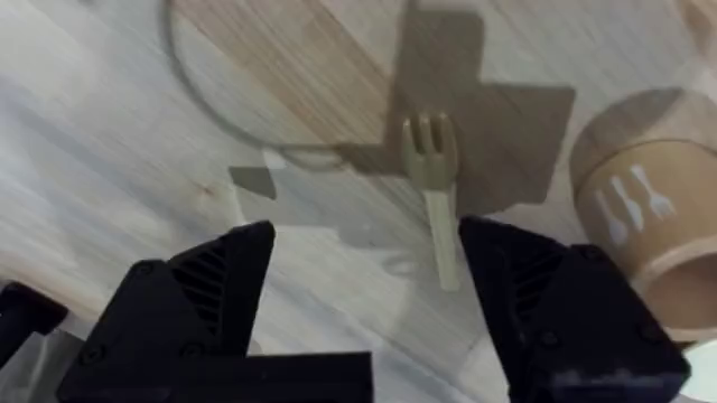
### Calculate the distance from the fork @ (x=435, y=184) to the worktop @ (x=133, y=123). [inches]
5.9

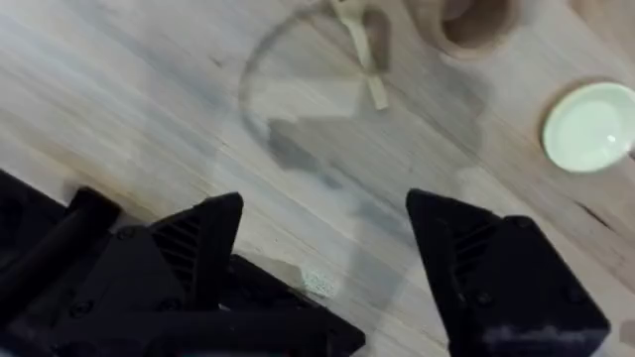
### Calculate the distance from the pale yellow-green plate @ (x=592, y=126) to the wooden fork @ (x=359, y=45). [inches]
8.5

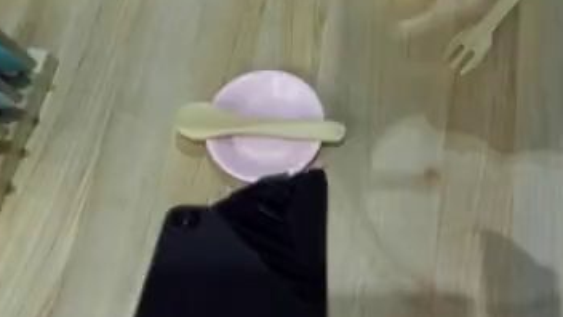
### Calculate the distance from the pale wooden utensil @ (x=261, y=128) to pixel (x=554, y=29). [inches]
8.6

